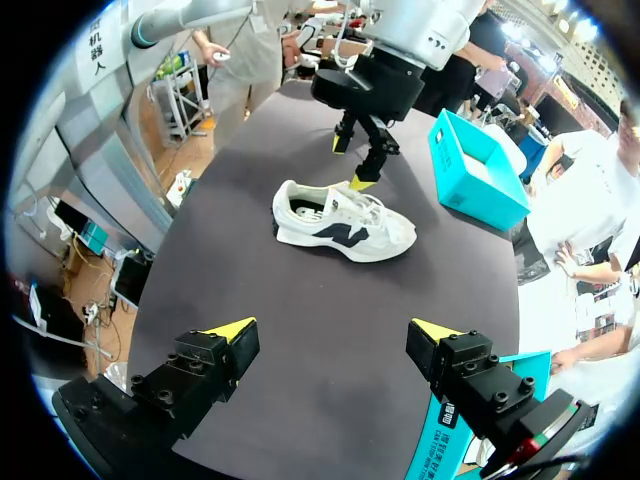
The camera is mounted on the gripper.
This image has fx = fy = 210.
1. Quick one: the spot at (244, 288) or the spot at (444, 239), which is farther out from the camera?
spot at (444, 239)
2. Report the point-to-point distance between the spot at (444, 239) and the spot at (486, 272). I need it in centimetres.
16.6
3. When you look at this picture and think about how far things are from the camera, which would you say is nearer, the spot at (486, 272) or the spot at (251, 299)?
spot at (251, 299)
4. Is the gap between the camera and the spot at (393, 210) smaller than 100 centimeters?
yes
